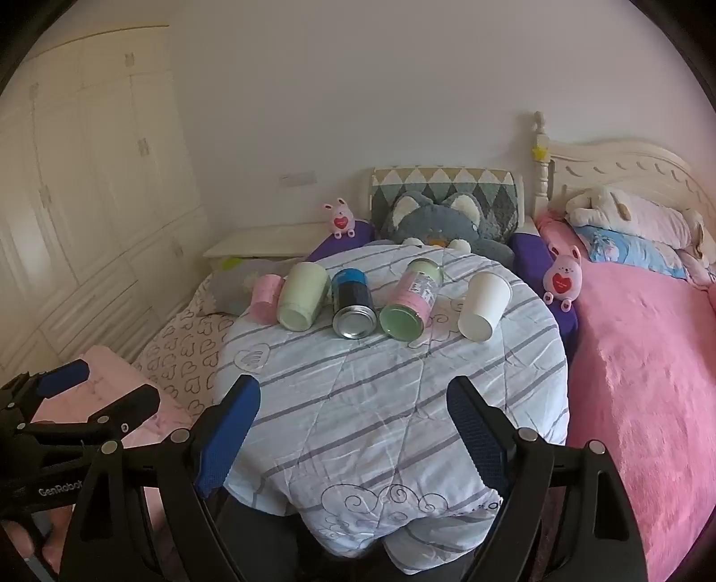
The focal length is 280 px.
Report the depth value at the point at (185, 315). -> Approximately 137.6 cm.
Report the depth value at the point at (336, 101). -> Approximately 115.4 cm.
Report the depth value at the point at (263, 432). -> Approximately 29.9 cm.
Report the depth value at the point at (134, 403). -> Approximately 10.8 cm.
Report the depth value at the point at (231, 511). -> Approximately 35.1 cm.
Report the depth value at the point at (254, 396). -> Approximately 10.9 cm.
